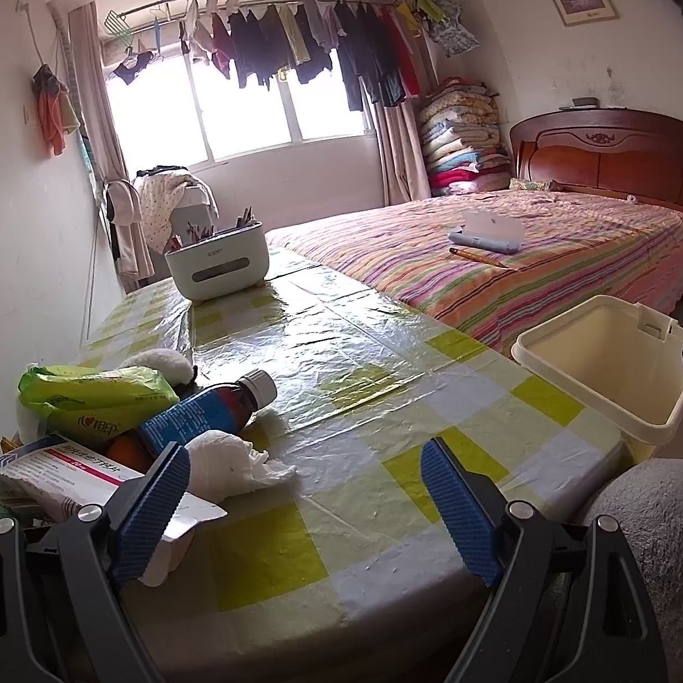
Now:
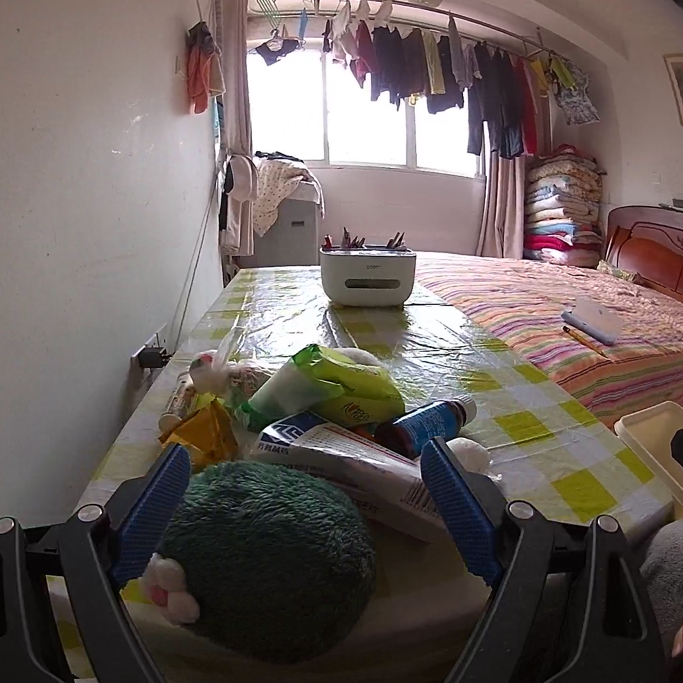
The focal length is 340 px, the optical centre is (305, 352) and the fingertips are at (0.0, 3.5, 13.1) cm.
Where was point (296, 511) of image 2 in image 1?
out of view
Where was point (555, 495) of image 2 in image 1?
[388, 482]
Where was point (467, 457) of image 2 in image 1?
[206, 456]
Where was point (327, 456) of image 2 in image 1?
[11, 480]
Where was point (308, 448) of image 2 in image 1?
[2, 475]
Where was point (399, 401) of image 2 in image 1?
[161, 399]
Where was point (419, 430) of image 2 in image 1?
[165, 430]
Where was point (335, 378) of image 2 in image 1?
[56, 396]
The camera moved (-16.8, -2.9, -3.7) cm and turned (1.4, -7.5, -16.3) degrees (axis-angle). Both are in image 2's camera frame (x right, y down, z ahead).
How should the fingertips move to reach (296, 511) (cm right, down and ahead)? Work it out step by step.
In image 1: out of view, so can't triangulate
Depth by eye ≈ 12.5 cm
Right of the camera ≈ -0.4 cm
Down from the camera ≈ 6.3 cm
Offset = (right, down, depth) - fingertips = (-0.4, 6.3, 12.5) - (0.0, 3.5, 13.1) = (-0.4, 2.8, -0.6) cm
Is that point where the fingertips would close? no
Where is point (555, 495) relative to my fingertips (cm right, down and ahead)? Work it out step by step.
In image 1: (388, 482)
Lens distortion: too large to triangulate
Depth by eye ≈ 21.4 cm
Right of the camera ≈ 21.6 cm
Down from the camera ≈ 12.4 cm
Offset = (right, down, depth) - fingertips = (21.6, 12.4, 21.4) - (0.0, 3.5, 13.1) = (21.6, 8.9, 8.3) cm
Is that point where the fingertips would close? no
